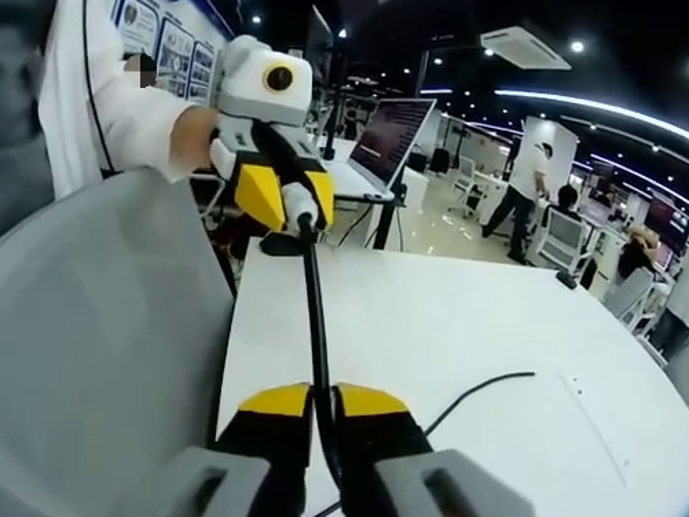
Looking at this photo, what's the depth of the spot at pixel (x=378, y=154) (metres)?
0.71 metres.
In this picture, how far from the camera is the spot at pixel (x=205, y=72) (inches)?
111 inches.
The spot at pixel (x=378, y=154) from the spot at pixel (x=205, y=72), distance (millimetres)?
3491 millimetres.
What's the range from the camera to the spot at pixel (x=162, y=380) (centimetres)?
24 centimetres.
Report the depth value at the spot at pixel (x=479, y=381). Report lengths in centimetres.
38 centimetres.
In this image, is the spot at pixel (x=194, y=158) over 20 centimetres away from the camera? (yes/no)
Yes.
